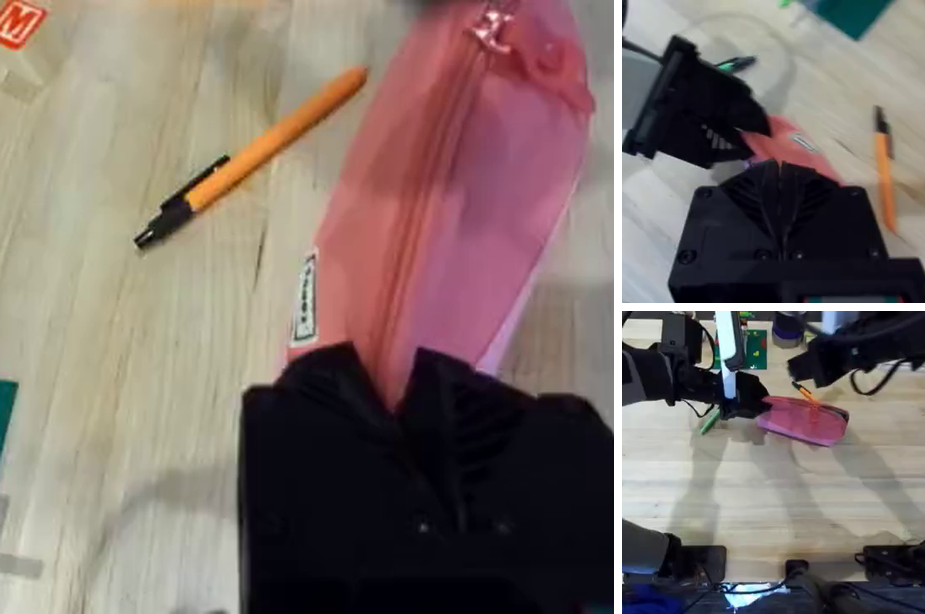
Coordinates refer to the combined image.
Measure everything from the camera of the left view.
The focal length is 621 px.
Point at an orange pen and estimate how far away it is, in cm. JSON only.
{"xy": [256, 151], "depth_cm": 30.6}
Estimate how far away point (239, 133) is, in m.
0.322
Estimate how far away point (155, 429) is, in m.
0.281
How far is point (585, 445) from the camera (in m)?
0.128
